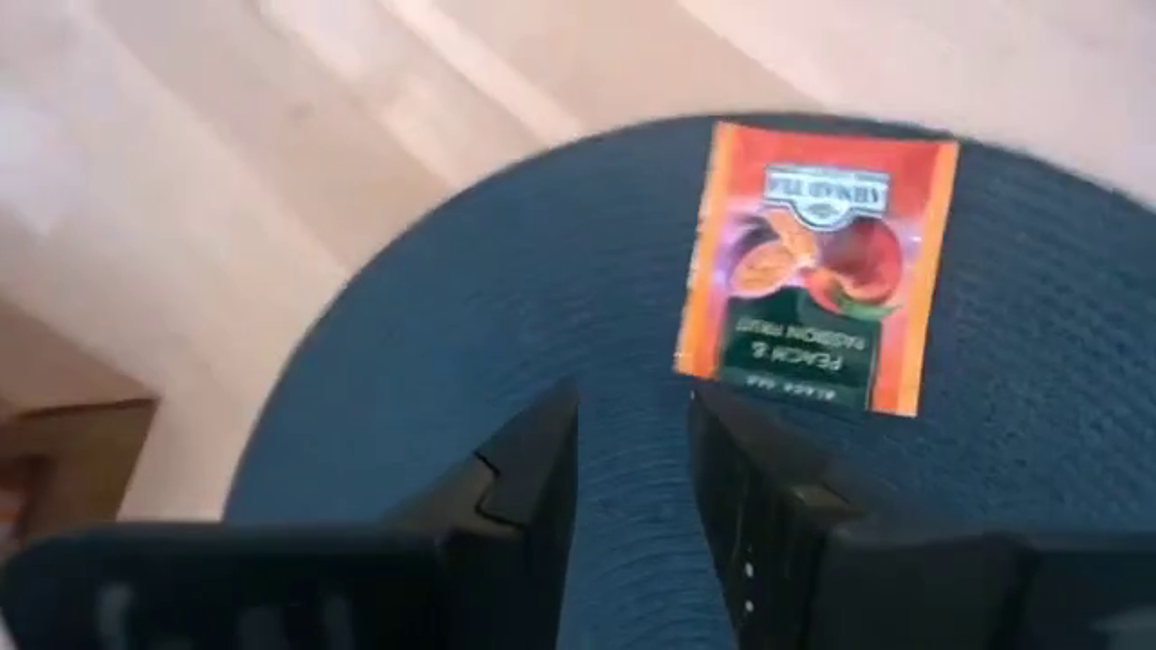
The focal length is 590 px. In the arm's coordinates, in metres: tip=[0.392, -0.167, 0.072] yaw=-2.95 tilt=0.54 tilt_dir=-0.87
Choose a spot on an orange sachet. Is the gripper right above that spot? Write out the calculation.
Orange sachet: at (815, 271)
Spot straight below the gripper: (681, 407)
Error right in the image ≈ 0.039 m
Error up in the image ≈ 0.040 m
Image right, in the arm's axes = (cos(yaw), sin(yaw)) = (cos(-2.95), sin(-2.95)) = (-0.982, -0.190)
Image up, in the arm's axes = (-sin(yaw), cos(yaw)) = (0.190, -0.982)
Move = error right × image right + error up × image up = 0.039 × (-0.982, -0.190) + 0.040 × (0.190, -0.982) = (-0.031, -0.047) m
Target = tip + move = (0.392, -0.167) + (-0.031, -0.047) = (0.361, -0.214) m
Length of the move = √((-0.031)² + (-0.047)²) = 0.056 m
Lined up (within 0.02 m)? 0.056 ≥ 0.02, so no
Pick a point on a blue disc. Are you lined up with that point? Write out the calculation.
Blue disc: at (452, 362)
Spot straight below the gripper: (681, 407)
Error right in the image ≈ -0.078 m
Error up in the image ≈ 0.014 m
Image right, in the arm's axes = (cos(yaw), sin(yaw)) = (cos(-2.95), sin(-2.95)) = (-0.982, -0.190)
Image up, in the arm's axes = (-sin(yaw), cos(yaw)) = (0.190, -0.982)
Move = error right × image right + error up × image up = -0.078 × (-0.982, -0.190) + 0.014 × (0.190, -0.982) = (0.079, 0.001) m
Target = tip + move = (0.392, -0.167) + (0.079, 0.001) = (0.471, -0.166) m
Length of the move = √(0.079² + 0.001²) = 0.079 m
Lined up (within 0.02 m)? 0.079 ≥ 0.02, so no
